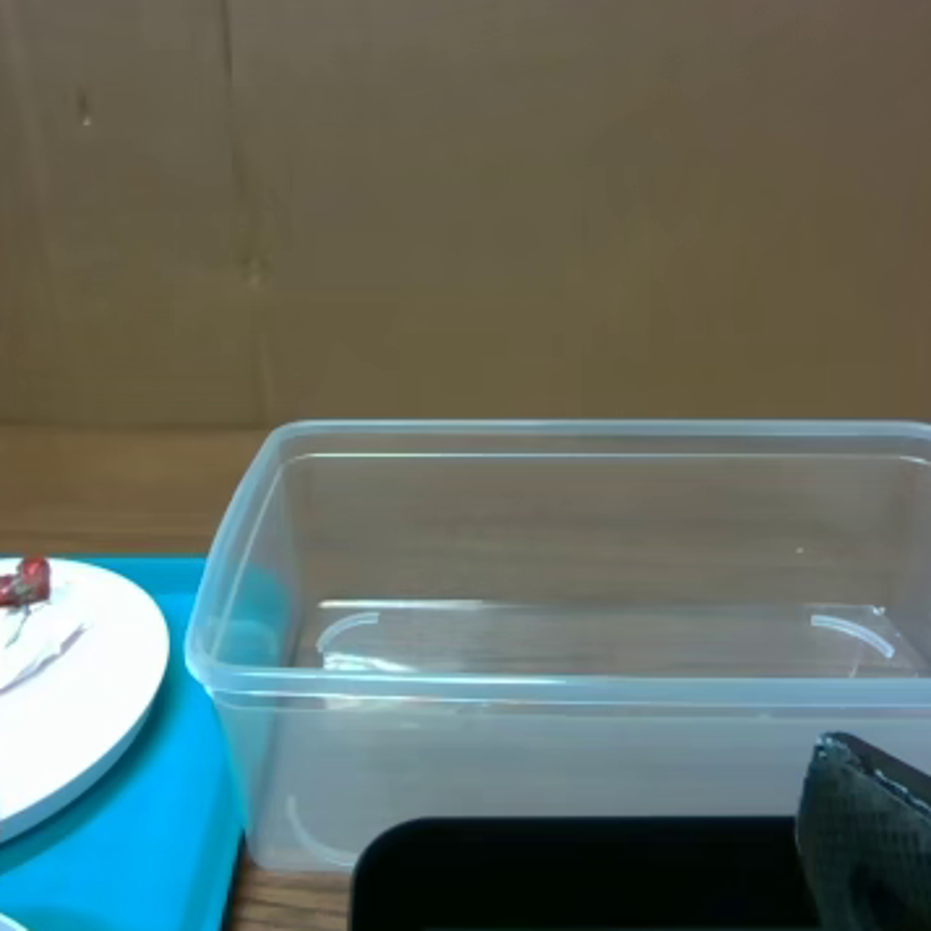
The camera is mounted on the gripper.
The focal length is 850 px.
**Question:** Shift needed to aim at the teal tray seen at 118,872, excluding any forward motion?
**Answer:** Left by 3.8 inches / down by 7.0 inches

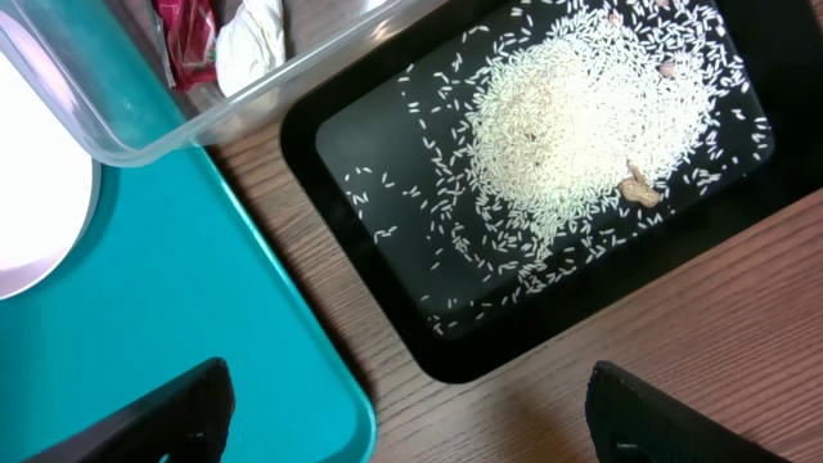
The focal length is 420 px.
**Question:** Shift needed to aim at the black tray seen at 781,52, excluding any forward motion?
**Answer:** Right by 8.1 inches / up by 2.6 inches

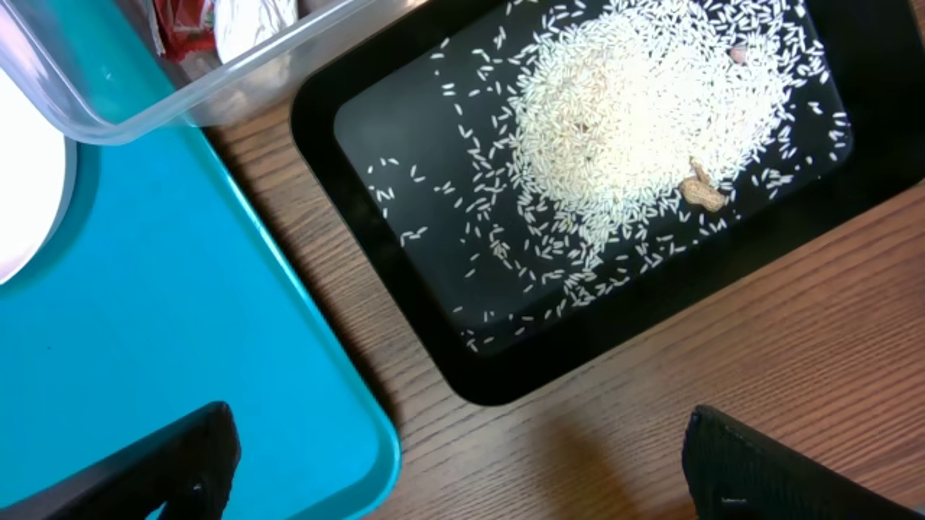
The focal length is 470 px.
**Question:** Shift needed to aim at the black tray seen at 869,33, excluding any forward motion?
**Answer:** Right by 7.9 inches / up by 3.0 inches

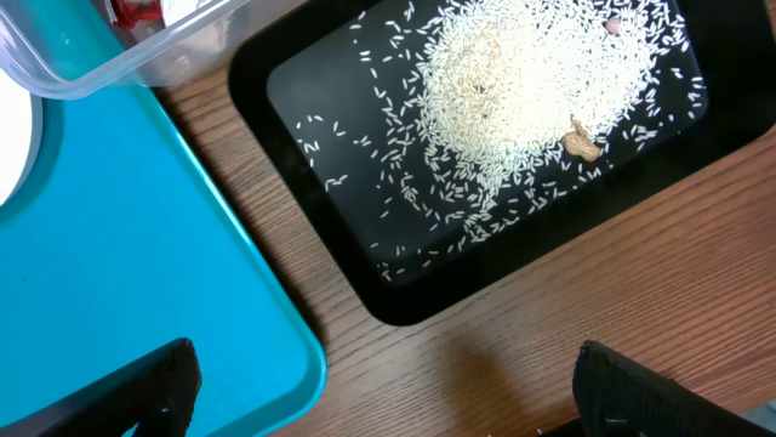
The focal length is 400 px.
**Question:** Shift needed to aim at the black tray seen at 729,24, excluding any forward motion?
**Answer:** Right by 7.8 inches / up by 3.1 inches

